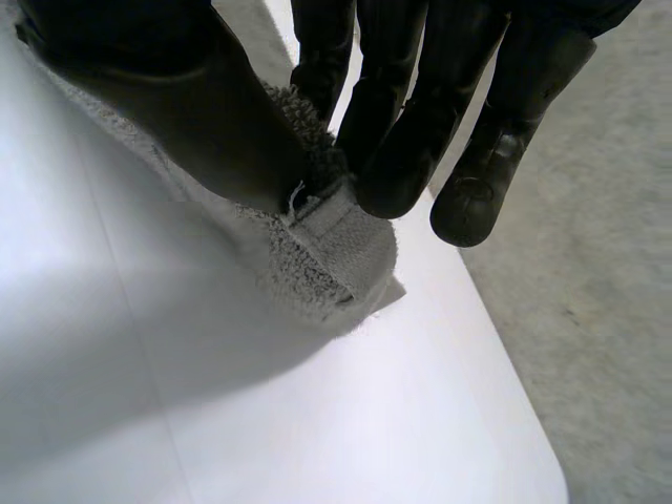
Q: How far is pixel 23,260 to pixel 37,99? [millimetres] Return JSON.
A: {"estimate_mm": 106}
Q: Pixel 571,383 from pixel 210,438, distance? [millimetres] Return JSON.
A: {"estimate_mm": 554}
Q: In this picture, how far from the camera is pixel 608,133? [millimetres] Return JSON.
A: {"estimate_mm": 540}
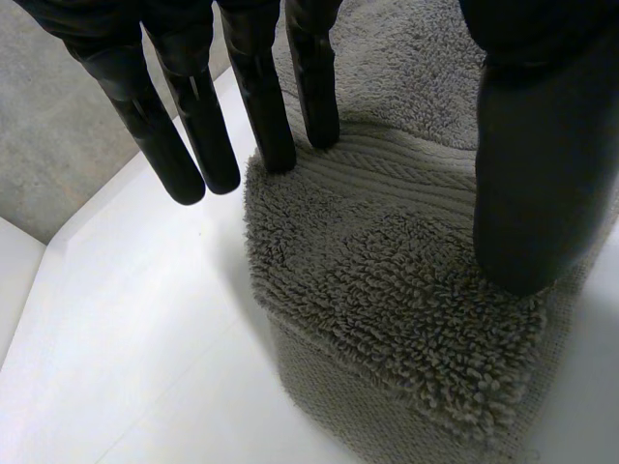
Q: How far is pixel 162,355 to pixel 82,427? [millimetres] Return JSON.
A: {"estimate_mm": 60}
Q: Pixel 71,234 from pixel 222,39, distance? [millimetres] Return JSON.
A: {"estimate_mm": 377}
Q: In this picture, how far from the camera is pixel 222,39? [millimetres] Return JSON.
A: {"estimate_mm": 607}
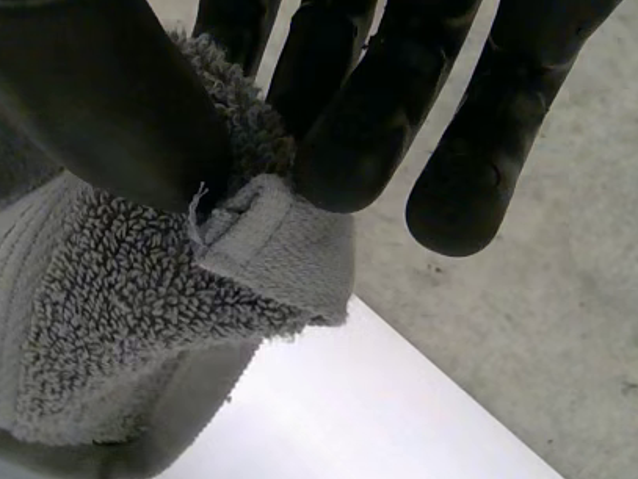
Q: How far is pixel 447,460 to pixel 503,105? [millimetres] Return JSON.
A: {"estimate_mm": 406}
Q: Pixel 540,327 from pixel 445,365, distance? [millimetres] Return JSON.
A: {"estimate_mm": 98}
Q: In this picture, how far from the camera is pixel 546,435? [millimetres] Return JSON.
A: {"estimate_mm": 610}
